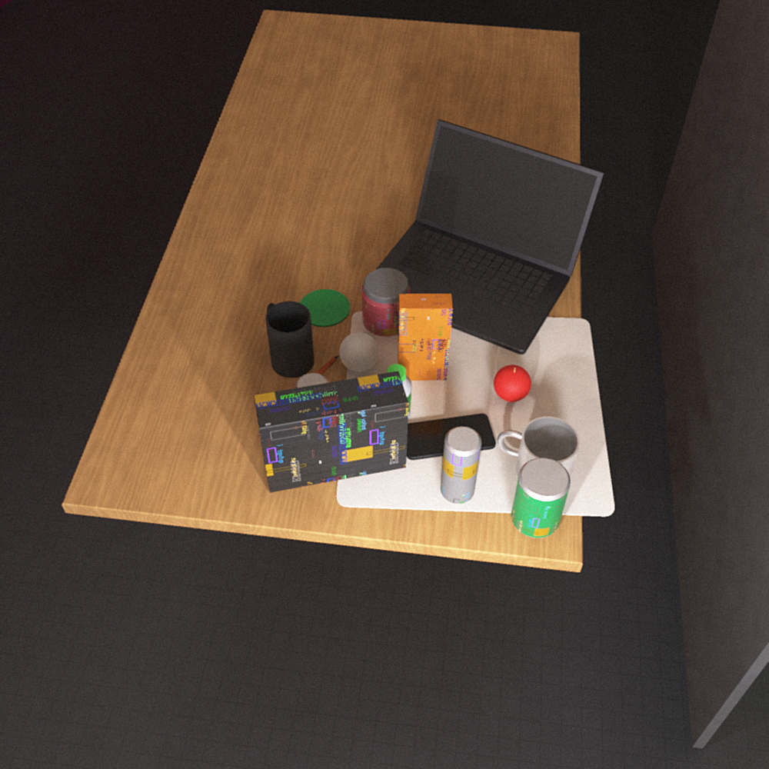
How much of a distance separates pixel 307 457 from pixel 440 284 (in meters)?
0.49

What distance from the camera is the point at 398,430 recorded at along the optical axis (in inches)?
55.85

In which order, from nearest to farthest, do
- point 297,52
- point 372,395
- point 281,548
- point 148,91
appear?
point 372,395
point 281,548
point 297,52
point 148,91

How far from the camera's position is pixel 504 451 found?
149.3cm

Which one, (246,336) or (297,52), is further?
(297,52)

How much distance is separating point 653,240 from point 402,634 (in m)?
1.44

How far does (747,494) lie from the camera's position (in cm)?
166.6

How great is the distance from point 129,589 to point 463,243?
1028mm

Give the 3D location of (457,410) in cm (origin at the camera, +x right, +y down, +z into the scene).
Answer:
(12.2, 4.3, 157.4)

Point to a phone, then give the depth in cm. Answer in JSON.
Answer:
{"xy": [435, 431], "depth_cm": 153.6}

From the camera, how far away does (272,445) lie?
1.38m

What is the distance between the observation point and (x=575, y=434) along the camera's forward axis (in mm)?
1443

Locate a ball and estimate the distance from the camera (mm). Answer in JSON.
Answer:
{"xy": [358, 351], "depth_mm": 1578}

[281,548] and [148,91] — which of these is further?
[148,91]

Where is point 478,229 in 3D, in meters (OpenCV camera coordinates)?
(0.179, -0.295, 1.810)

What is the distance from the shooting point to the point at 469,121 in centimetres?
210.0

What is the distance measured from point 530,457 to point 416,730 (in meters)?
0.74

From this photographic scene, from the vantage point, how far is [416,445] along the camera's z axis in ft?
4.98

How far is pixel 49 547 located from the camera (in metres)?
2.12
